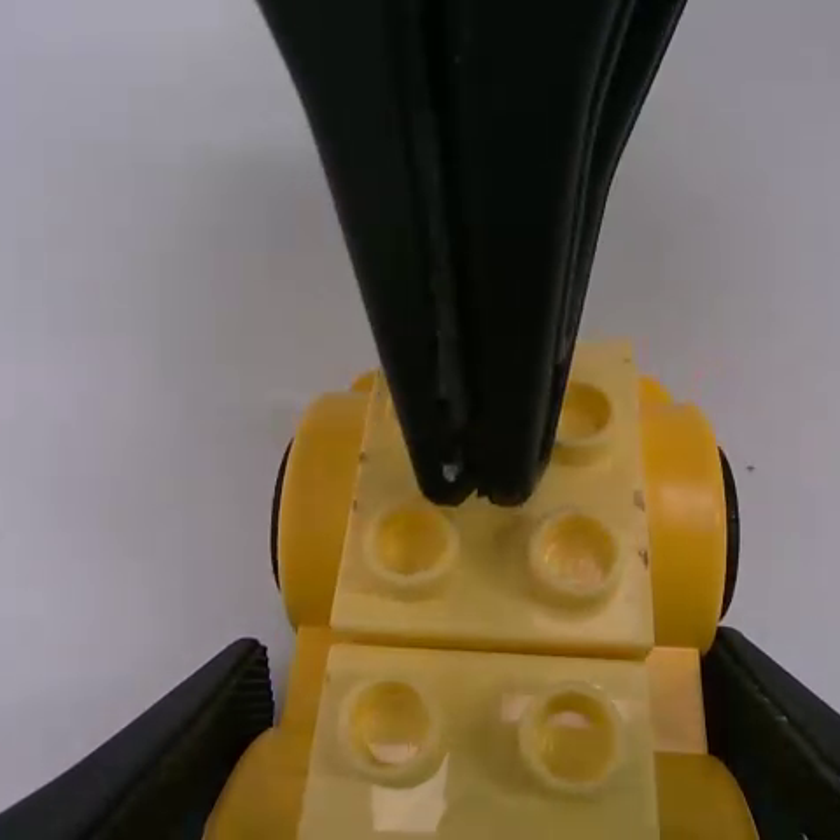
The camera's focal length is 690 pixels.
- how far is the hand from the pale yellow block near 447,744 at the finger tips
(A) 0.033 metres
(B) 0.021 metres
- (A) 0.033 metres
